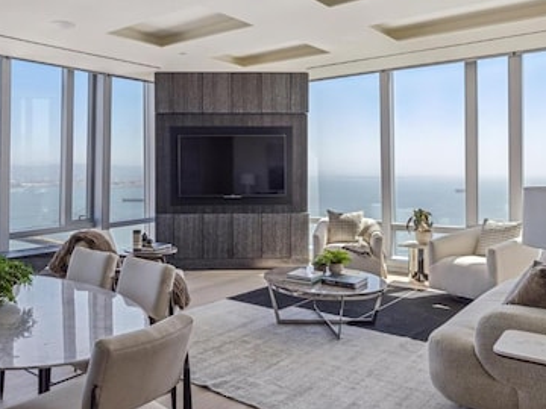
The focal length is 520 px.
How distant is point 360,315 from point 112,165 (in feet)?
13.1

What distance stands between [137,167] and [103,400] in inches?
245

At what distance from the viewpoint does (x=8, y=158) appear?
565 cm

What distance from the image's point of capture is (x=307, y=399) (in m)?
3.21

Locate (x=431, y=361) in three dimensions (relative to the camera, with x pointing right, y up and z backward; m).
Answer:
(0.87, -0.88, -3.17)

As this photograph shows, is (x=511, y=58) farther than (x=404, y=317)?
Yes

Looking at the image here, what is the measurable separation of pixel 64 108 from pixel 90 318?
4.91m

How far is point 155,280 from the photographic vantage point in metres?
2.77

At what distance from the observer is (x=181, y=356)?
1874 millimetres

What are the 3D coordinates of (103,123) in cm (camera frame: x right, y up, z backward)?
(-234, 112, -688)

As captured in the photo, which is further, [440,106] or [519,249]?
[440,106]

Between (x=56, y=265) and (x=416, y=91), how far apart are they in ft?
17.0

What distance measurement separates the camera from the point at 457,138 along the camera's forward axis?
6.98m

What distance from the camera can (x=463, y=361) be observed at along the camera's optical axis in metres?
3.03

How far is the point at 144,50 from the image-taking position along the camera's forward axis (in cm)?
574

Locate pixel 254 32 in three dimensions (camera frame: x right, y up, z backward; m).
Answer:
(-0.20, 1.74, -5.21)

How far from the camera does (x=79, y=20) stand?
4.45m

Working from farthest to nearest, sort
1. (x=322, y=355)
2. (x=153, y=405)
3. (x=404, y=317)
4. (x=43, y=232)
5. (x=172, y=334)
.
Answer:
1. (x=43, y=232)
2. (x=404, y=317)
3. (x=322, y=355)
4. (x=153, y=405)
5. (x=172, y=334)

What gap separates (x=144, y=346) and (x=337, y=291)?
2724 mm

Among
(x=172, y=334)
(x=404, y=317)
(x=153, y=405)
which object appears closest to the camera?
(x=172, y=334)

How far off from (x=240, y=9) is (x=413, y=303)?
3380 mm

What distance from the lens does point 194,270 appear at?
696 centimetres

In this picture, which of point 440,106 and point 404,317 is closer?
point 404,317
